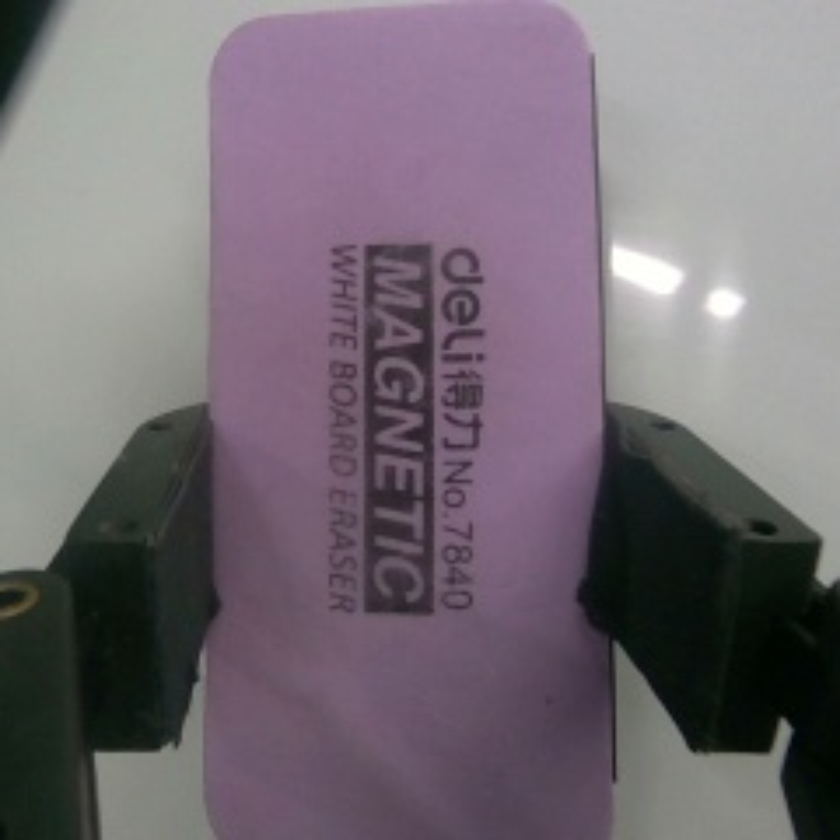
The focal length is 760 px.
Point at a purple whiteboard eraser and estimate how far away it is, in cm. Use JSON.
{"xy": [411, 656], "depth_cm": 8.8}
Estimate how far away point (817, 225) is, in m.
0.141
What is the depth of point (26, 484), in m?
0.157
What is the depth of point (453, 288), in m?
0.085
